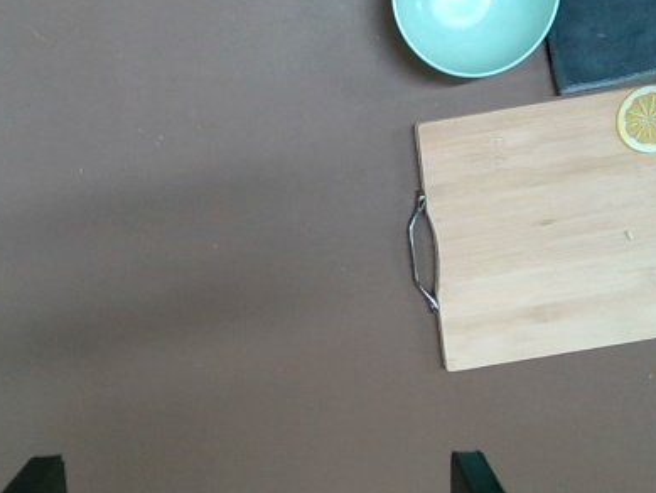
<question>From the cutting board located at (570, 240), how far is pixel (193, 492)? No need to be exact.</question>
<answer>about 44 cm</answer>
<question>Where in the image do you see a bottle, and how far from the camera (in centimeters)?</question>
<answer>I don't see a bottle.</answer>
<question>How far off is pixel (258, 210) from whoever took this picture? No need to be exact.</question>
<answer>about 59 cm</answer>
